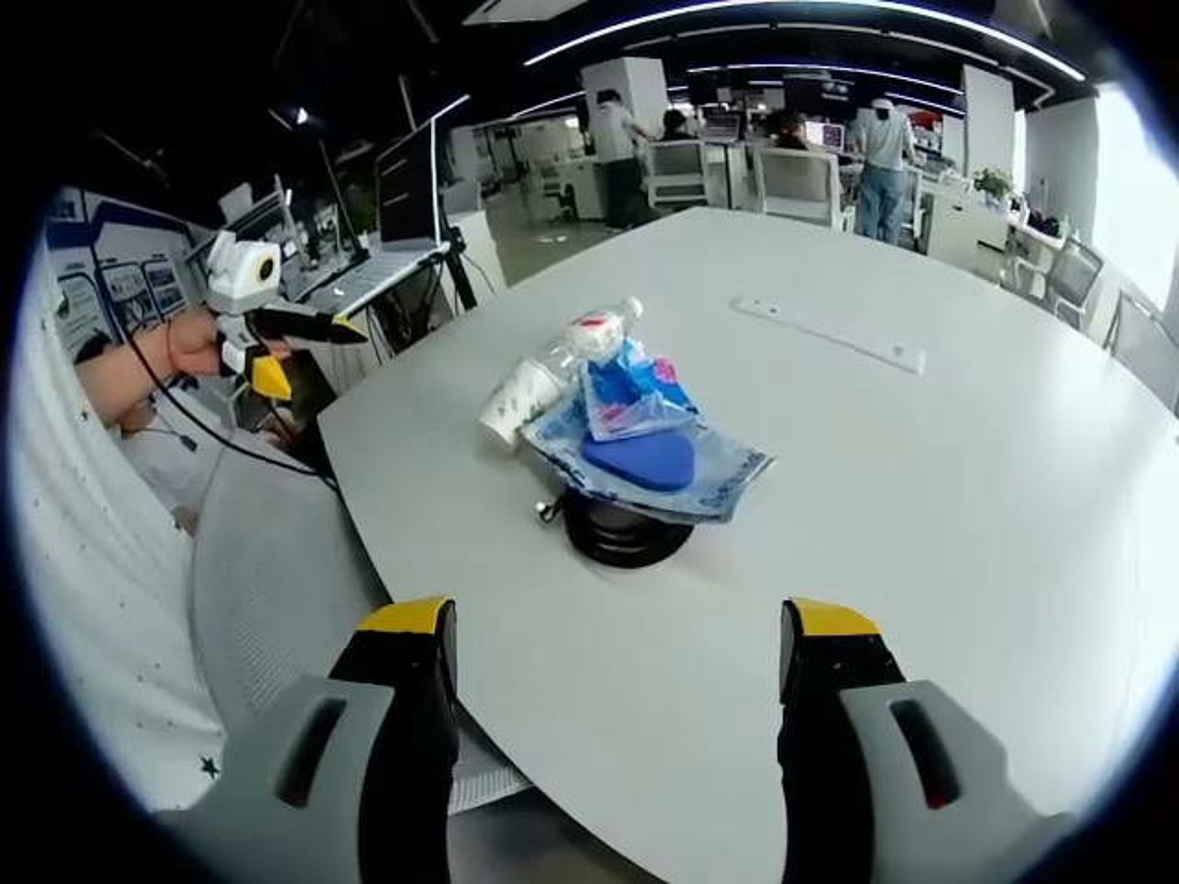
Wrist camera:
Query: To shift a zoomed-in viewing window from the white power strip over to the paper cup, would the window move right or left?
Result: left
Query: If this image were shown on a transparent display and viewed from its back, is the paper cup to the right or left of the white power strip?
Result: right
